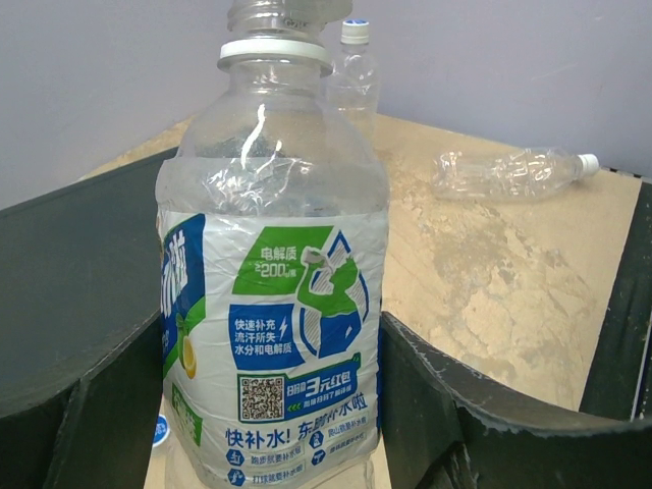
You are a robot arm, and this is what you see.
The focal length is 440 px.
- What distance separates pixel column 529, row 211 from pixel column 45, row 125? In cm, please. Round it.
- ~67 cm.
- What distance separates pixel column 304, row 286 from pixel column 497, row 249? In cm, please. Round it.
- ~47 cm.
- What distance separates pixel column 201, row 212 from pixel column 281, row 339? In cm, please. Round it.
- ~4 cm.
- Camera-to-pixel column 201, row 212 range? In cm, please. Round it.
- ~10 cm.
- Give me the range from the camera to pixel column 497, row 249. In cm, please. Round it.
- ~52 cm.
